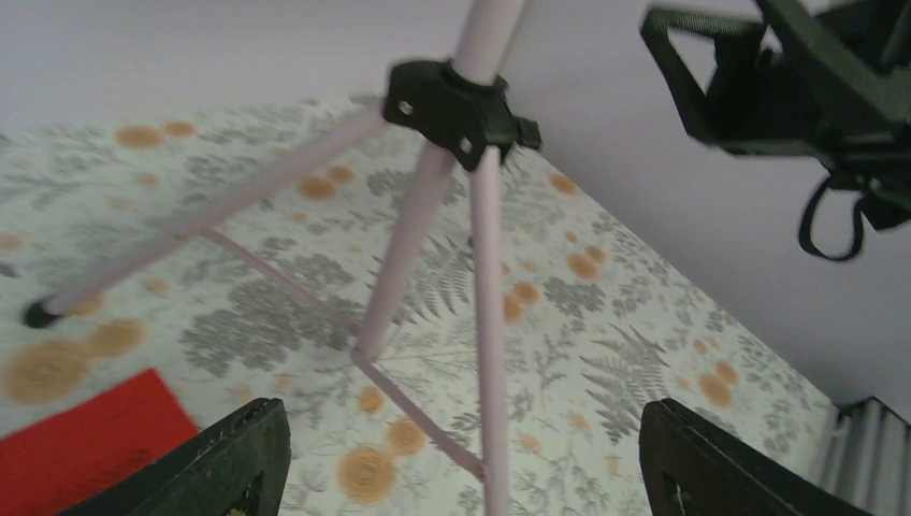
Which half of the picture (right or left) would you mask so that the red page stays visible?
right
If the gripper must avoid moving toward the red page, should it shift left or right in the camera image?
right
